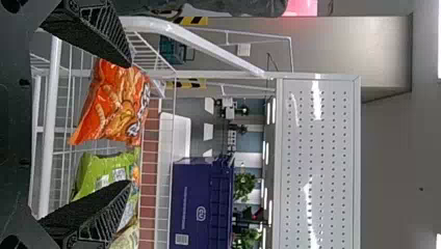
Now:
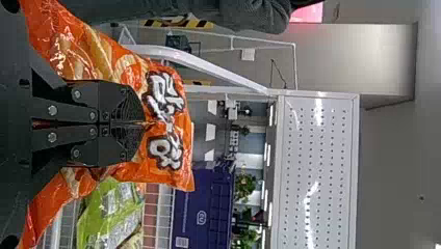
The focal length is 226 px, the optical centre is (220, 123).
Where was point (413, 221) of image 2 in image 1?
[413, 212]
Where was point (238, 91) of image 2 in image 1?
[235, 75]
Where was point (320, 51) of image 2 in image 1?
[316, 44]
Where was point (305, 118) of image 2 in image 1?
[304, 101]
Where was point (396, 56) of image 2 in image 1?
[392, 47]
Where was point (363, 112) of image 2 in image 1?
[360, 106]
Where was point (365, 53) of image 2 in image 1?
[361, 45]
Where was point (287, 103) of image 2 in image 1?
[285, 86]
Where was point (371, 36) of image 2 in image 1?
[367, 28]
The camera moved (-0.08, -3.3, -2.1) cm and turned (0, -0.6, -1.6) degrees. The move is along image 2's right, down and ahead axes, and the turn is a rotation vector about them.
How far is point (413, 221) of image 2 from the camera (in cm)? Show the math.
In image 1: (413, 212)
Lens distortion: small
Without the rotation = (413, 212) rotated by (0, 0.6, 1.6) degrees = (415, 218)
Shift in y = 218 − 221 = -3 px, too small to triangulate
Depth by eye ≈ 186.0 cm
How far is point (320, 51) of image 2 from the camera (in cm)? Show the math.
In image 1: (316, 44)
Lens distortion: small
Without the rotation = (316, 44) rotated by (0, 0.6, 1.6) degrees = (321, 46)
Shift in y = 46 − 51 = -5 px, too small to triangulate
Depth by eye ≈ 213.2 cm
